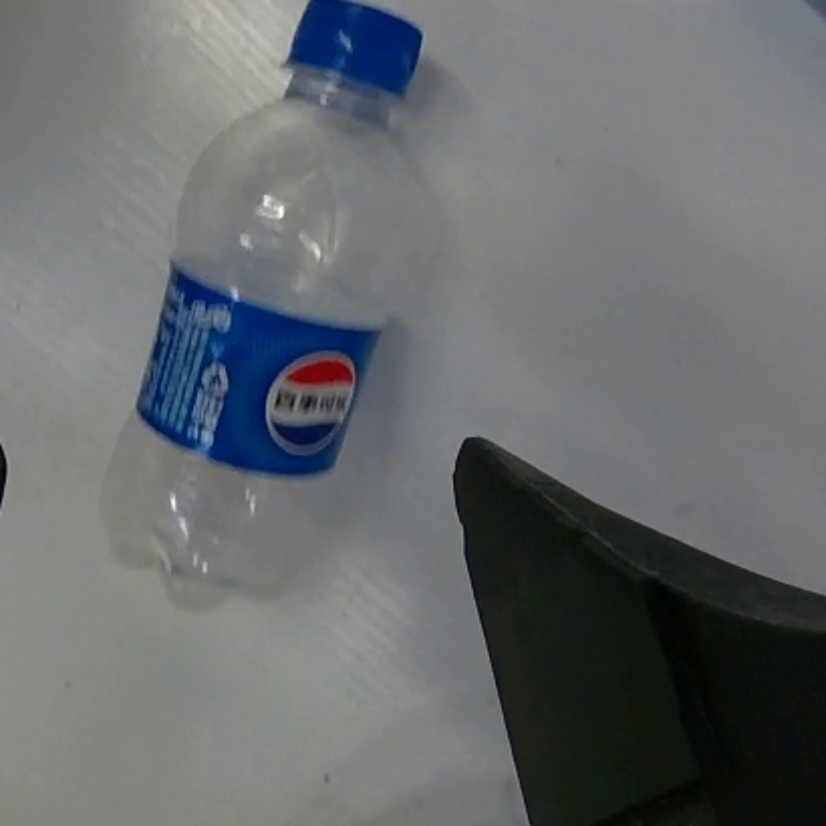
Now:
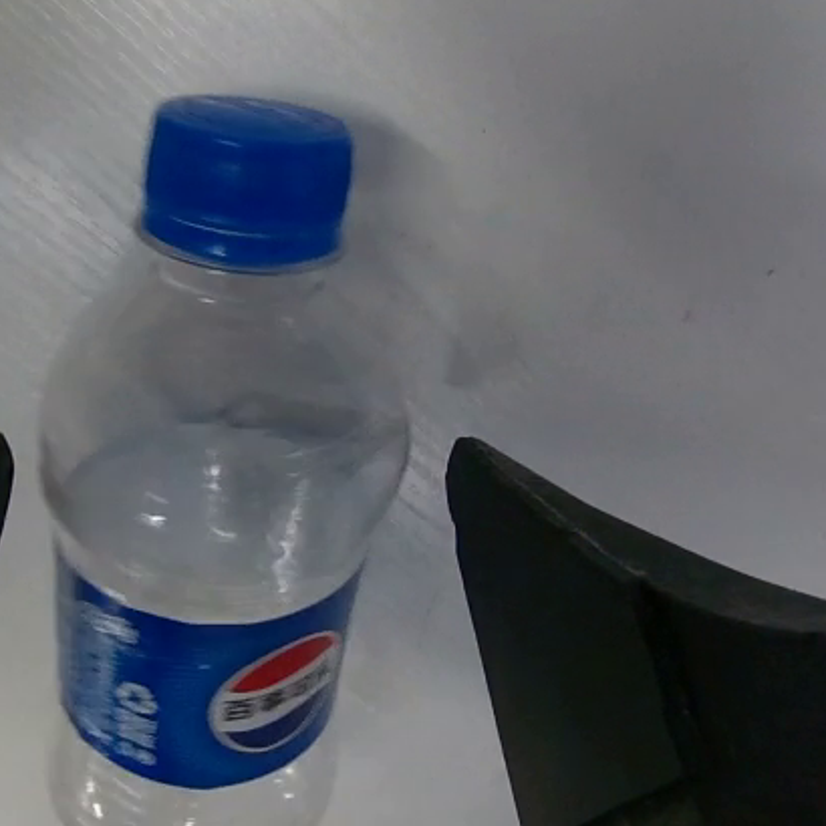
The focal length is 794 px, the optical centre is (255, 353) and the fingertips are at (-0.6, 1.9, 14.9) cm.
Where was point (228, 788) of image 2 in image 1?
[265, 476]
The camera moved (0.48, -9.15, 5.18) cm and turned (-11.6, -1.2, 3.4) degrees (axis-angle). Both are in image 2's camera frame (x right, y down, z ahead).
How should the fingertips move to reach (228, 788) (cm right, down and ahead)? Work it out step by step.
In image 1: (265, 476)
Lens distortion: small
Corrected for the turn = (265, 476) rotated by (11.6, 1.2, -3.4) degrees = (284, 313)
Disparity in y = 313 - 788 = -475 px
Pixels from centre = 313 - 353 = -40 px
Depth = (focal length * move down - pixels from centre * move ahead) / disparity = (794 * (-9.15) - (-40) * 5.18) / (-475) = (-7265.1 - (-207.2)) / (-475) = -7057.9 / (-475) = 14.9 cm
Right of the camera = (x - centre x) * depth / focal length = (228 - 255) * 14.9 / 794 = -0.5 cm
Down from the camera = (y - centre y) * depth / focal length = (788 - 353) * 14.9 / 794 = 8.2 cm
From the fingertips = (right, down, depth) - fingertips = (-0.5, 8.2, 14.9) - (-0.6, 1.9, 14.9) = (0.1, 6.3, 0.0) cm
Would the fingertips close on that exact spot? no
